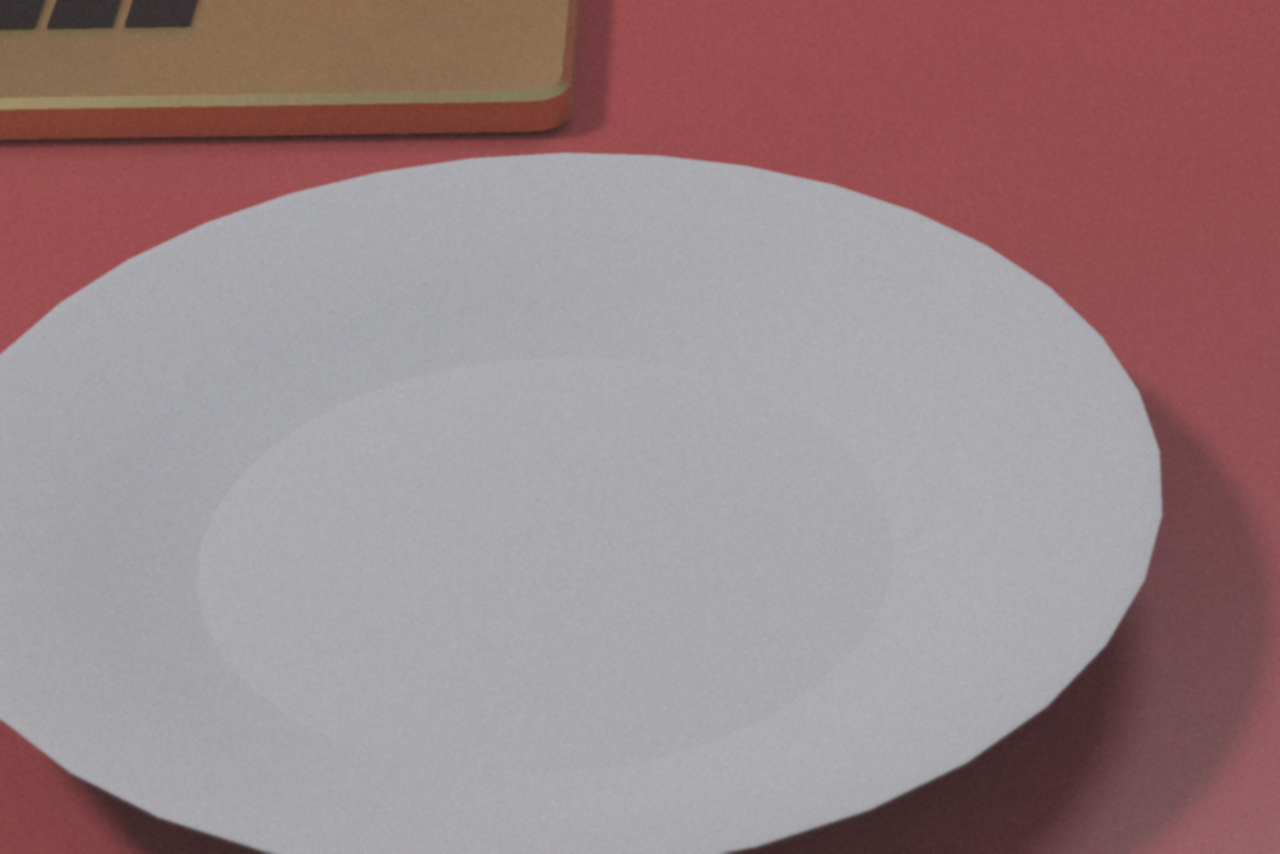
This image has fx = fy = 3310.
How far away from the viewer does the plate at pixel (556, 511) sit, in inches?
Answer: About 25.5 in.
Distance of the surface at (390, 478) from camera < 42 in? Return a boolean.
Answer: True
Which is closer to where the photo was taken from, the surface at (579, 112) or the surface at (493, 448)?
Answer: The surface at (493, 448) sits closer.
Please report how much more distance separates the camera from the surface at (213, 322) than from the surface at (253, 777). In inches, please.
Answer: I'd say 4.6 in.
